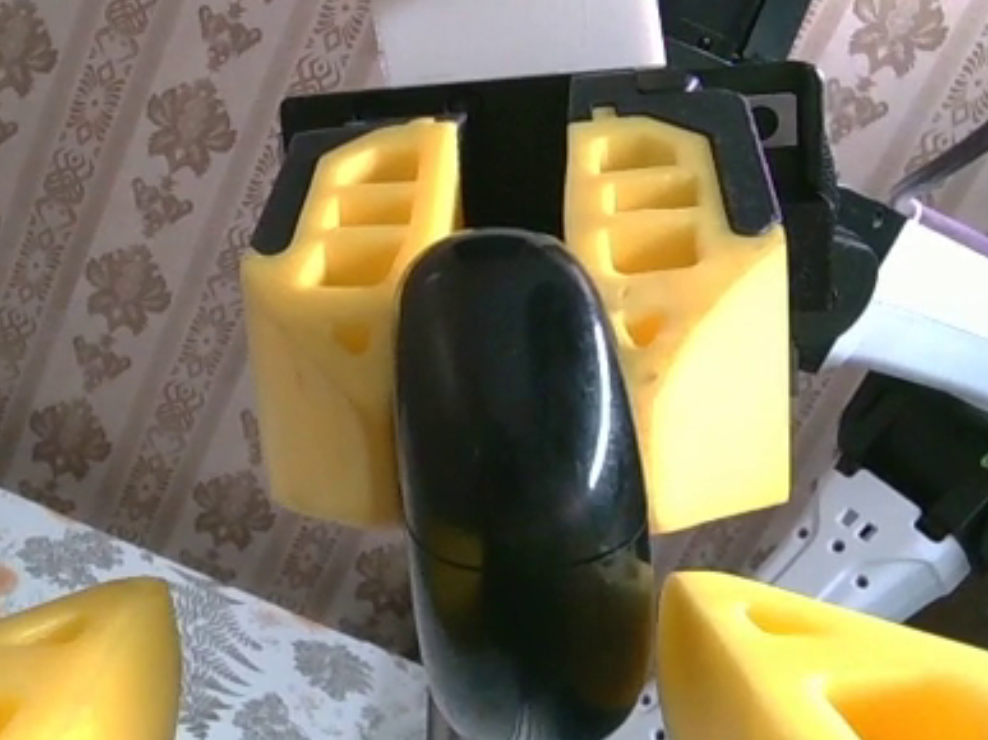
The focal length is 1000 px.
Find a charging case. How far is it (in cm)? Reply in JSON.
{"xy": [516, 486], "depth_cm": 7.6}
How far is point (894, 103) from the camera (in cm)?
69.5
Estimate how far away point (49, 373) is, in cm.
77.5
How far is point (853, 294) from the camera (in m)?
0.28
